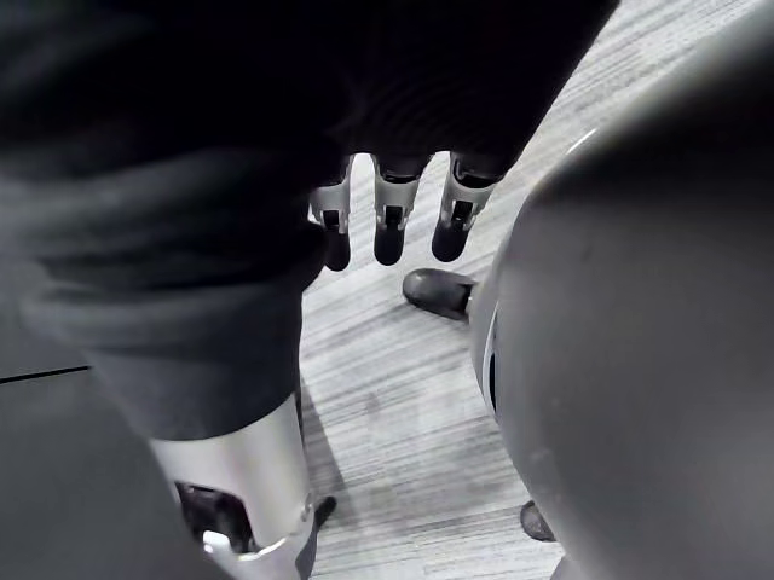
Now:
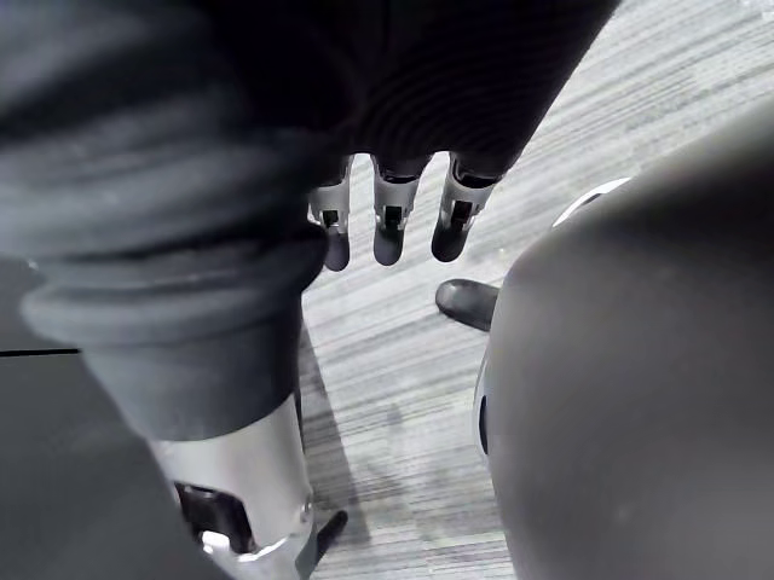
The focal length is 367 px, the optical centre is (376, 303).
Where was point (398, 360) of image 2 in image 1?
[372, 351]
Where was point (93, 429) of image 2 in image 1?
[66, 443]
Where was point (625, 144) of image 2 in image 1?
[576, 124]
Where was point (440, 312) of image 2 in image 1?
[408, 302]
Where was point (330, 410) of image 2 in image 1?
[311, 402]
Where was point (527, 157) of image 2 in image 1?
hidden
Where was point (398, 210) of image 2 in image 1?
on the gripper
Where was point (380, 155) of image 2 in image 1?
on the gripper
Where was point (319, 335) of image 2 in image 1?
hidden
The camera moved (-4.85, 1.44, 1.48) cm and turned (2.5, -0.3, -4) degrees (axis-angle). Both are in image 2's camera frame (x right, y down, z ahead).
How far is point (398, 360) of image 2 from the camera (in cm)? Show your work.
Same point in image 1: (372, 351)
Lens distortion: small
With the camera's turn undone = (372, 351) rotated by (-2.5, 0.3, 4) degrees = (370, 367)
Shift in x = 370 - 398 = -28 px
Pixels from centre = 370 - 376 = -6 px
Depth = (focal length * move right - pixels from centre * move ahead) / shift = (367 * (-4.85) - (-6) * 1.48) / (-28) = (-1779.95 - (-8.88)) / (-28) = -1771.07 / (-28) = 63.3 cm
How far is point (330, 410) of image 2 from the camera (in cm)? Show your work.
Same point in image 1: (311, 402)
Lens distortion: small
With the camera's turn undone = (311, 402) rotated by (-2.5, 0.3, 4) degrees = (305, 414)
Shift in x = 305 - 330 = -25 px
Pixels from centre = 305 - 376 = -71 px
Depth = (focal length * move right - pixels from centre * move ahead) / shift = (367 * (-4.85) - (-71) * 1.48) / (-25) = (-1779.95 - (-105.08)) / (-25) = -1674.87 / (-25) = 67.0 cm
